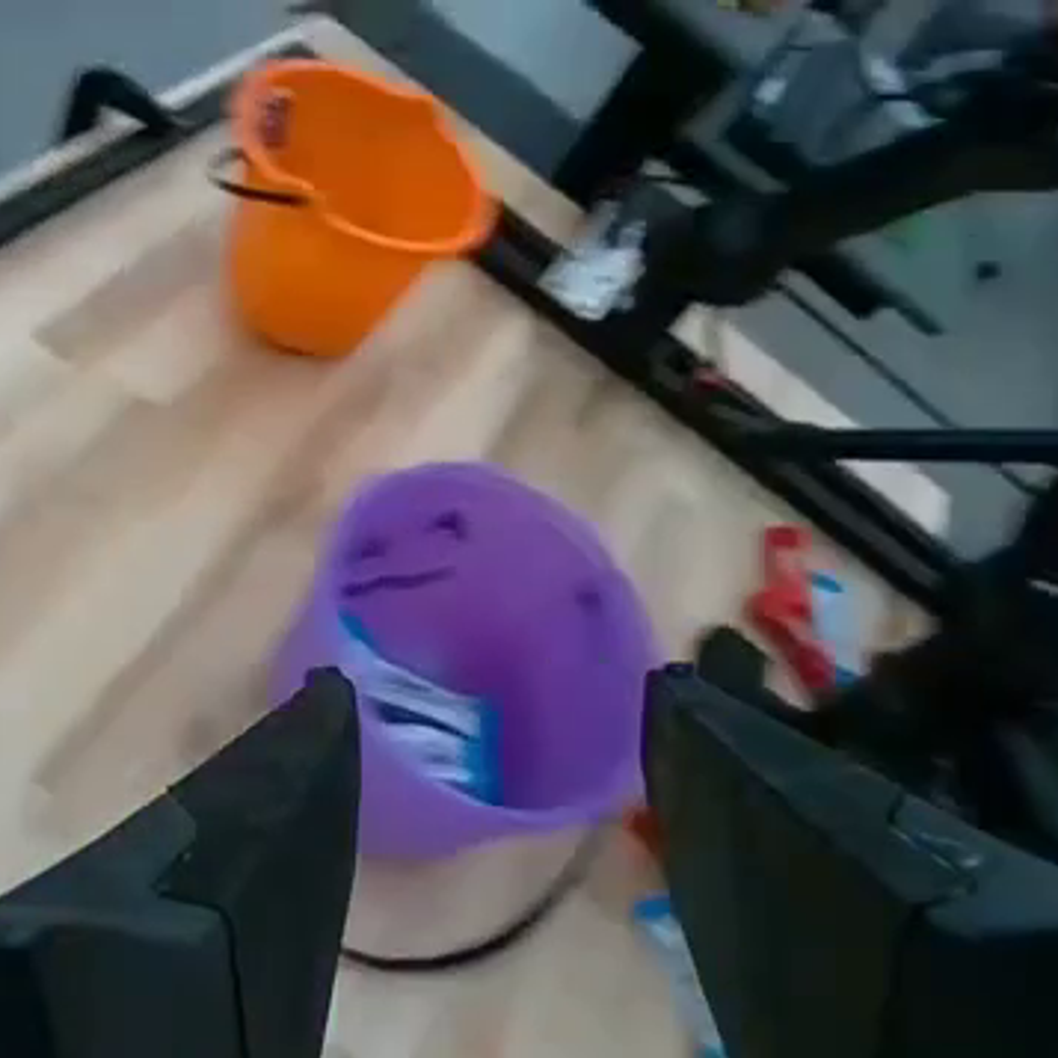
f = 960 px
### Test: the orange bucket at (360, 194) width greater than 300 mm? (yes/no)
No.

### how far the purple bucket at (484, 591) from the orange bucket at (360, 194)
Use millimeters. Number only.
316

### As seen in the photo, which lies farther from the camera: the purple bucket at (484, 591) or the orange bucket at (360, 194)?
orange bucket

